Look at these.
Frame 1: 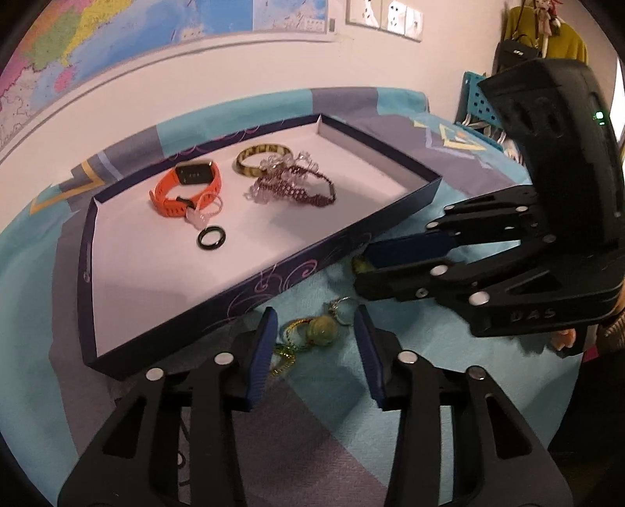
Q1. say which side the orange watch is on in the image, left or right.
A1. left

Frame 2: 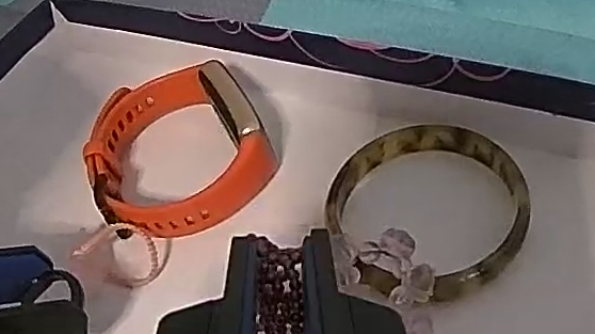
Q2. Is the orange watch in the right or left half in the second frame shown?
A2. left

